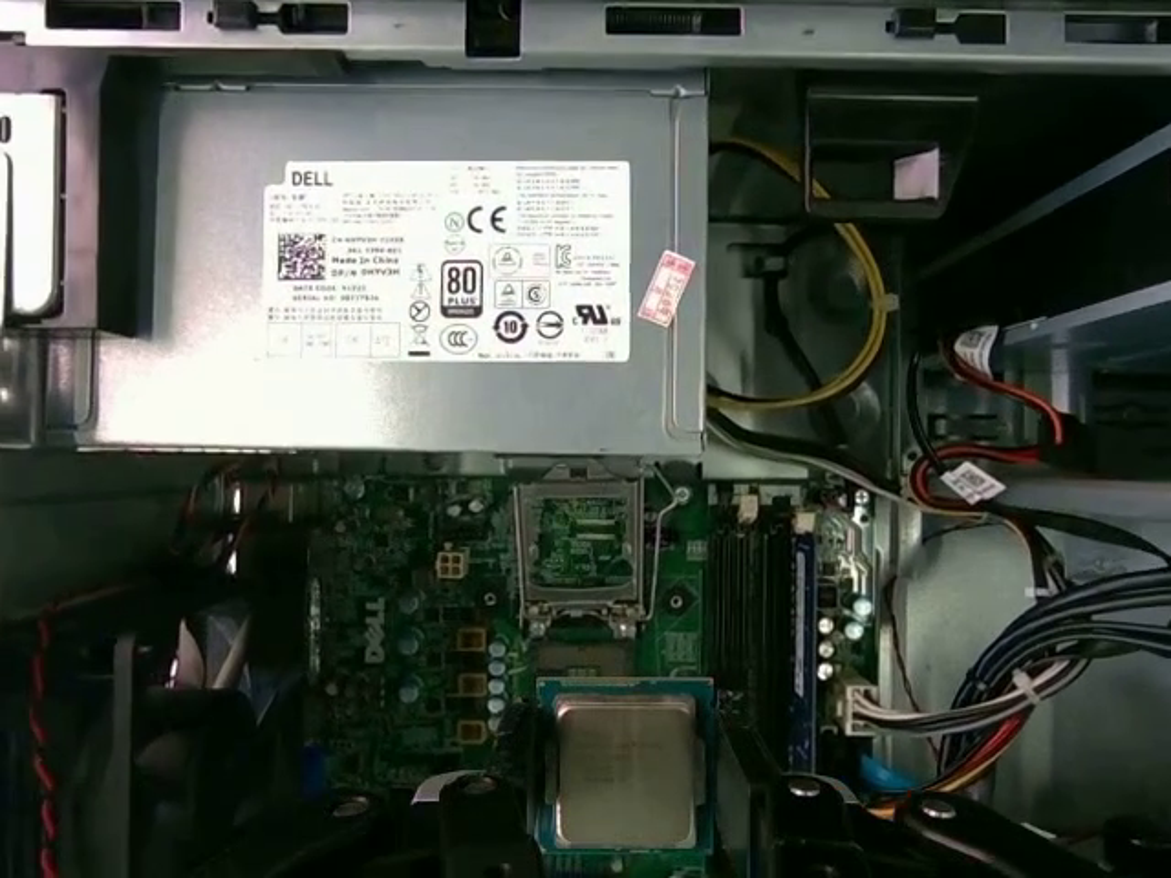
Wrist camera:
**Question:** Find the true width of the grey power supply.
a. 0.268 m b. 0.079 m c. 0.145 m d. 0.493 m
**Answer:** b

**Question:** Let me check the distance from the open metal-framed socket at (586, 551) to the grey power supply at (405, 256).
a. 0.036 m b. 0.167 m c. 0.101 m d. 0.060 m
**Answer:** b

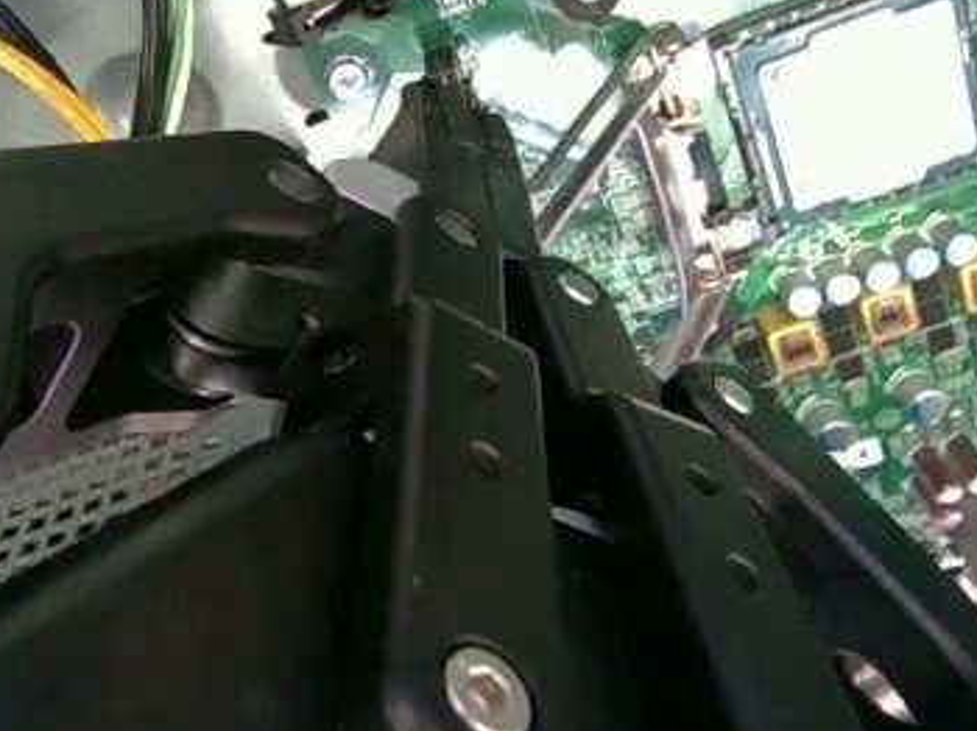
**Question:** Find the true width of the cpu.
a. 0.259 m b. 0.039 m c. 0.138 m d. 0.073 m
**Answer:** b

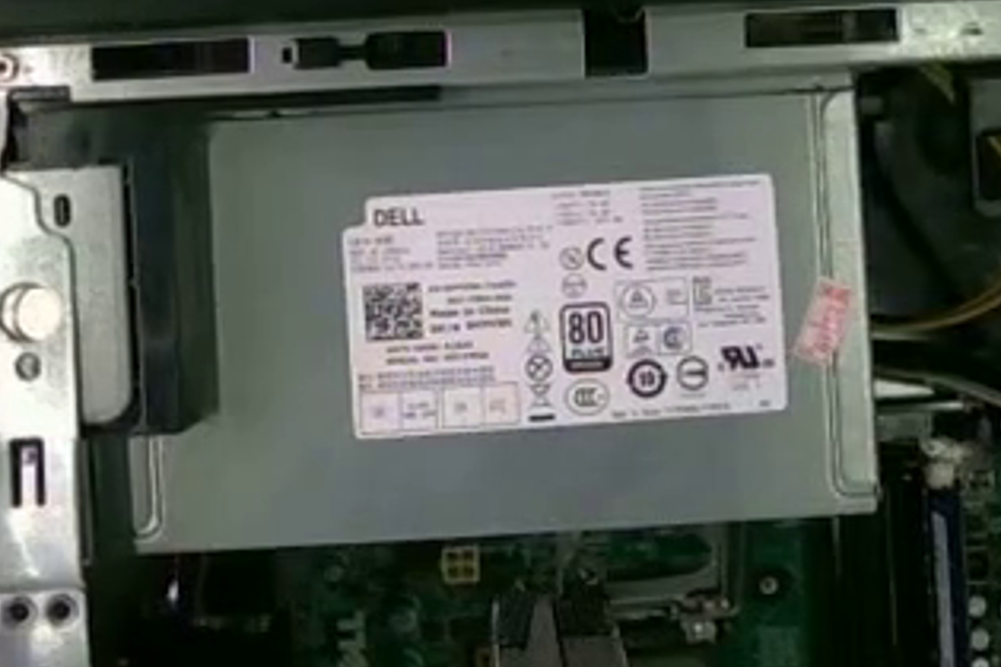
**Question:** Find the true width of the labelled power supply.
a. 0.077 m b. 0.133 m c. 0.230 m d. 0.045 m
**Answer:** a

